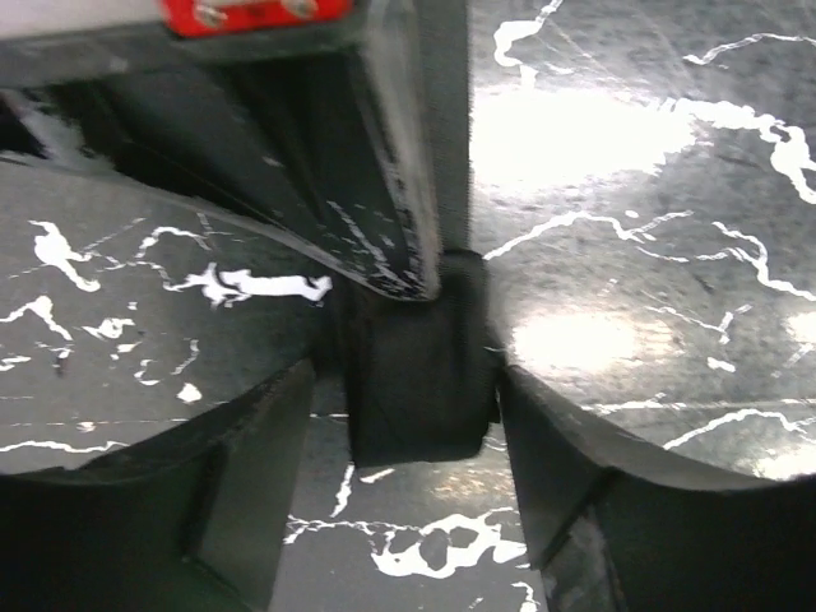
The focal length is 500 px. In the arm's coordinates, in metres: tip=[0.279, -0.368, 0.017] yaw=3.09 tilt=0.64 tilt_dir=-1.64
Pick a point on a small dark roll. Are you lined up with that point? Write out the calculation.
Small dark roll: pixel (415, 370)
Spot straight below the gripper: (403, 375)
Gap right in the picture ≈ 0.003 m
Gap up in the picture ≈ 0.005 m
Picture right, in the arm's axes = (cos(yaw), sin(yaw)) = (cos(3.09), sin(3.09)) = (-0.999, 0.052)
Picture up, in the arm's axes = (-sin(yaw), cos(yaw)) = (-0.052, -0.999)
Move = gap right × picture right + gap up × picture up = 0.003 × (-0.999, 0.052) + 0.005 × (-0.052, -0.999) = (-0.003, -0.005) m
New position = tip + move = (0.279, -0.368) + (-0.003, -0.005) = (0.276, -0.373) m
Length of the move = √((-0.003)² + (-0.005)²) = 0.006 m
Lined up (within 0.02 m)? 0.006 < 0.02, so yes
